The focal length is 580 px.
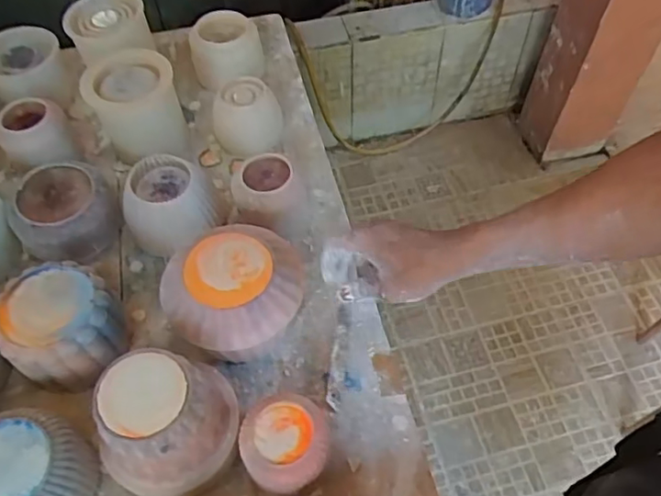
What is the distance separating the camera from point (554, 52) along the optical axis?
1.493 metres

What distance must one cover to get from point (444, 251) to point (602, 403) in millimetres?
1010

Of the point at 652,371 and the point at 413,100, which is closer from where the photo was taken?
the point at 652,371

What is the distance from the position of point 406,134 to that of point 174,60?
1.008 metres

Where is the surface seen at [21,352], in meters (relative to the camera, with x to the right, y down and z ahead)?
(-0.264, 0.089, 0.499)

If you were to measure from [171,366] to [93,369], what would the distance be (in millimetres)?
126

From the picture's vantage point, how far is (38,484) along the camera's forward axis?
1.456 ft

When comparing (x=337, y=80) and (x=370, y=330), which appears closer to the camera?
(x=370, y=330)

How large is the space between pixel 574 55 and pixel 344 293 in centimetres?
113.9

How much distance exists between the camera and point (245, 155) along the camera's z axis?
2.368 ft

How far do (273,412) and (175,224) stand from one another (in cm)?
24.2

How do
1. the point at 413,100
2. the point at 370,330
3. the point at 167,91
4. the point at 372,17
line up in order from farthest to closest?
the point at 413,100
the point at 372,17
the point at 167,91
the point at 370,330

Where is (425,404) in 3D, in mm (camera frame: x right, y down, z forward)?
(214, 353, 1291)

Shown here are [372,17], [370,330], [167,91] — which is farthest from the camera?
[372,17]

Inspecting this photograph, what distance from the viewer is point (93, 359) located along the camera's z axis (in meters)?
0.529

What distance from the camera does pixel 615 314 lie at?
4.569 ft

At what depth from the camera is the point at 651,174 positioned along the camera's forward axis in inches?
15.44

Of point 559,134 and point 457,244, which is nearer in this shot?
point 457,244

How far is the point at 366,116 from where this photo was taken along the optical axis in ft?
5.406

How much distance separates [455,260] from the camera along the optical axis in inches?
19.06

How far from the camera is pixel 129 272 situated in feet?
2.105

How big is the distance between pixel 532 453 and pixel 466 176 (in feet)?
2.545

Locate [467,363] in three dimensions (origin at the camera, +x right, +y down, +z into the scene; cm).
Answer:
(32.3, 27.1, 135.0)
